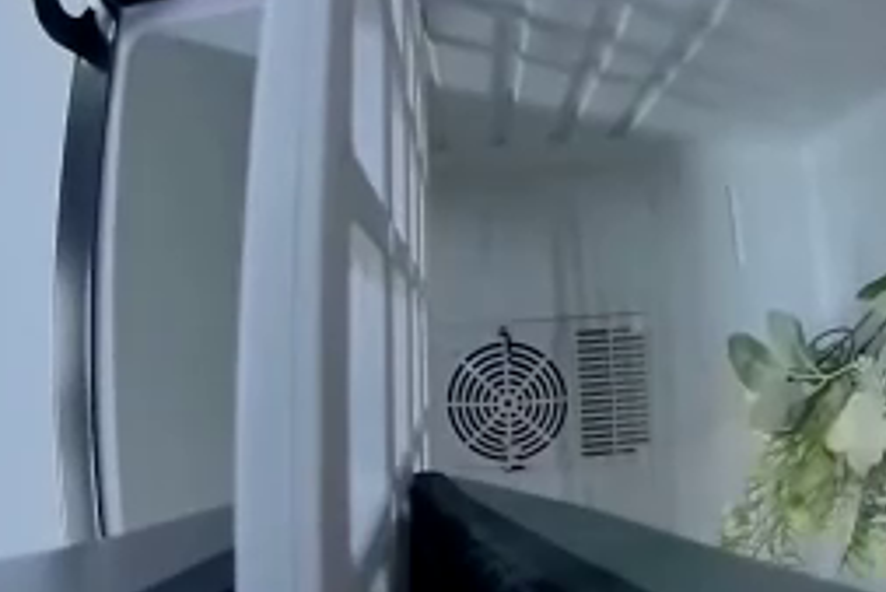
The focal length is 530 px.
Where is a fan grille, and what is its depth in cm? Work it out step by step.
Position in the image: (506, 394)
Edges: (464, 444), (549, 359)
Span in pixels = sqrt((549 - 464)^2 + (444 - 359)^2) = 120 px
True span: about 8.4 cm
Distance = focal length * true span / span in pixels = 530 * 8.4 / 120 = 37.1 cm
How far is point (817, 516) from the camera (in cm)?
22.9
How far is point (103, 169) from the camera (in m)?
0.20
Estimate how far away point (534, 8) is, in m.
0.21
